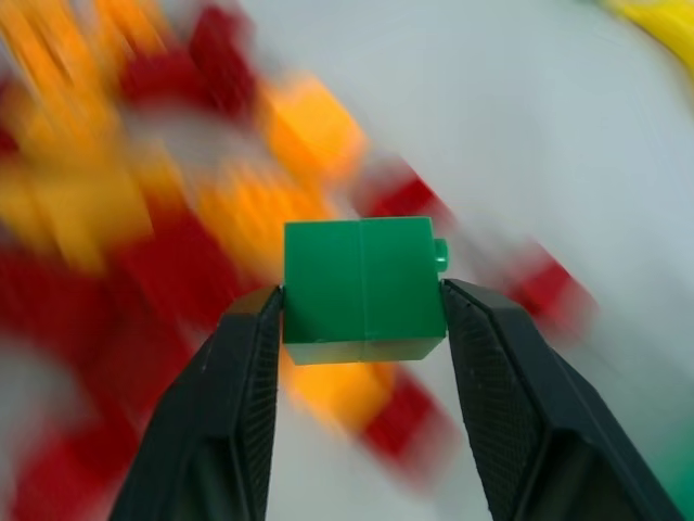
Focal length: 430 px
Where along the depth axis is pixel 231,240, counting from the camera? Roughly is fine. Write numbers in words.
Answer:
Seven inches
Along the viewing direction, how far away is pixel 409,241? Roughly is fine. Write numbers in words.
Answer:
Four inches
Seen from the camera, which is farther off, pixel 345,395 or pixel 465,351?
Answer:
Pixel 345,395
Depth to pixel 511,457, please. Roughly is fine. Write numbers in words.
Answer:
Three inches
